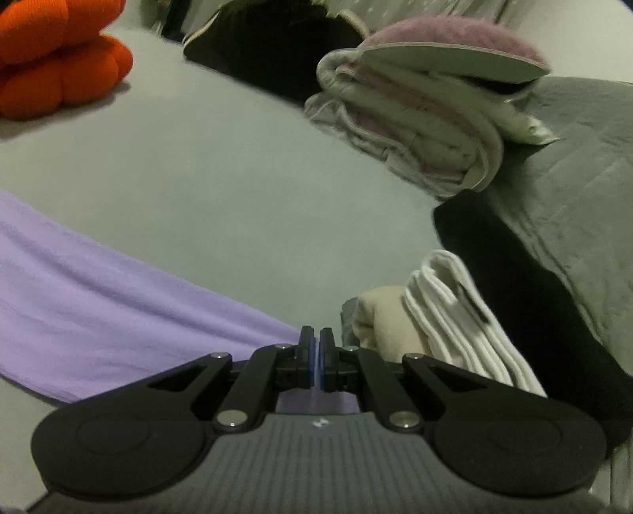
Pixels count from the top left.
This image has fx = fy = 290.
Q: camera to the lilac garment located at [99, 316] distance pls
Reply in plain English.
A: Its depth is about 16.6 cm.
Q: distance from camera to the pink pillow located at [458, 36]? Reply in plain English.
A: Looks like 43.5 cm.
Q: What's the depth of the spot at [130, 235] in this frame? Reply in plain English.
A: It's 23.0 cm away.
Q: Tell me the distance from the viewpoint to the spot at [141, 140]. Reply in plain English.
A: That's 34.3 cm.
